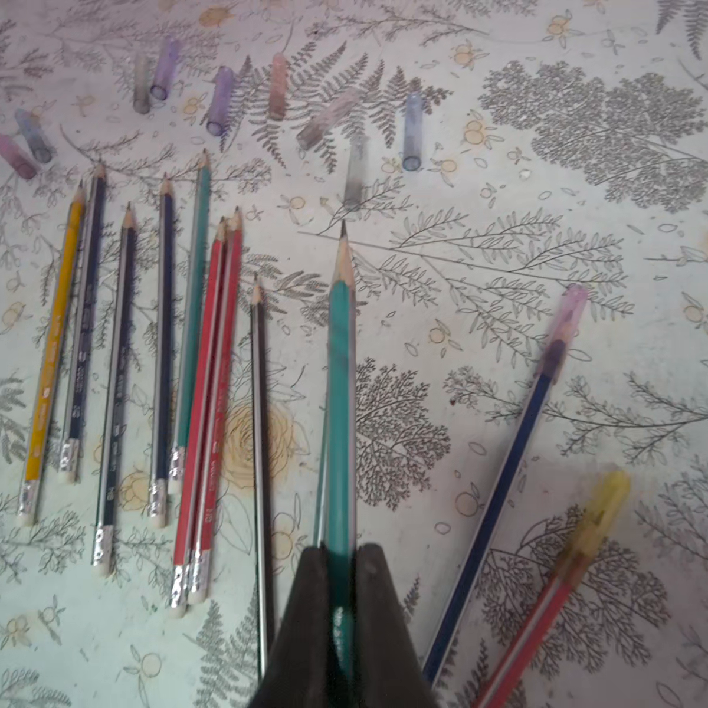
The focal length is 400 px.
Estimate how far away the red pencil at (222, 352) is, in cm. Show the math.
Physical size ~ 18.2 cm
Edge pixels: (196, 603), (238, 209)
Apparent size = sqrt((238 - 196)**2 + (603 - 209)**2) = 396 px
Depth = focal length * physical size / apparent size = 400 * 18.2 / 396 = 18.4 cm
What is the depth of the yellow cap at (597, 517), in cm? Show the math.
Physical size ~ 3.6 cm
Edge pixels: (579, 553), (622, 470)
Apparent size = sqrt((622 - 579)**2 + (553 - 470)**2) = 93 px
Depth = focal length * physical size / apparent size = 400 * 3.6 / 93 = 15.5 cm
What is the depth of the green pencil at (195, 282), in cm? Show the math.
Physical size ~ 17.9 cm
Edge pixels: (175, 492), (208, 157)
Apparent size = sqrt((208 - 175)**2 + (492 - 157)**2) = 337 px
Depth = focal length * physical size / apparent size = 400 * 17.9 / 337 = 21.2 cm
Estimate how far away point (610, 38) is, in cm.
24.7
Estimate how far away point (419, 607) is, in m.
0.16
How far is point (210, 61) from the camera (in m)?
0.28
